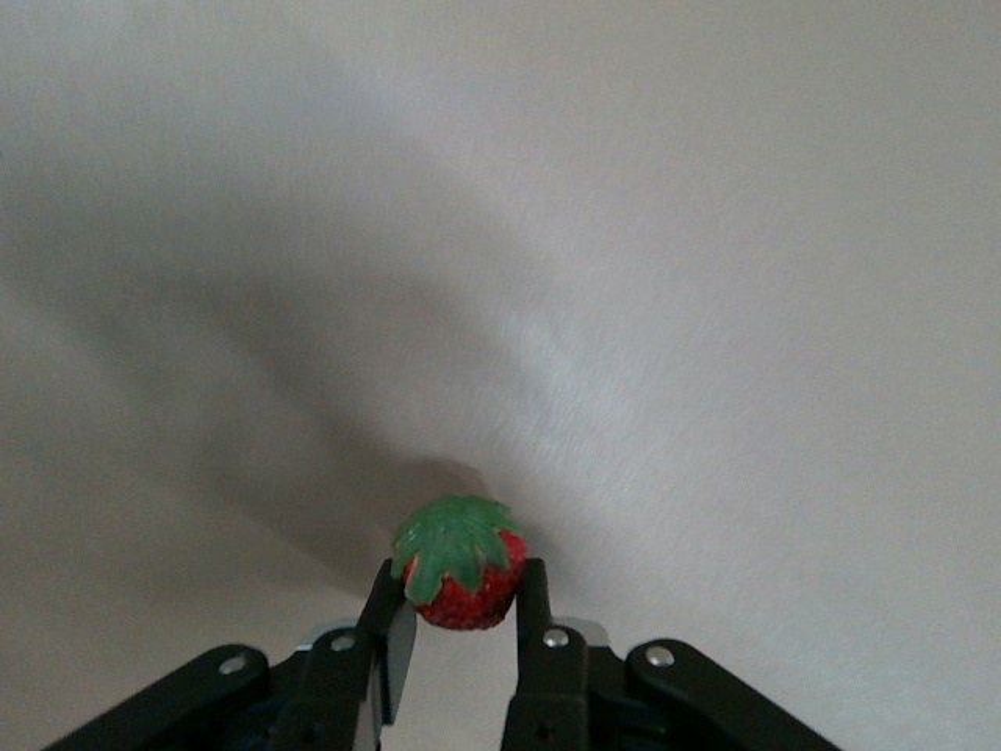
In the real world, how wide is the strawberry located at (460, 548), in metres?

I'd say 0.032 m.

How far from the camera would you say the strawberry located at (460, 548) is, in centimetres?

I'd say 14.2 cm.

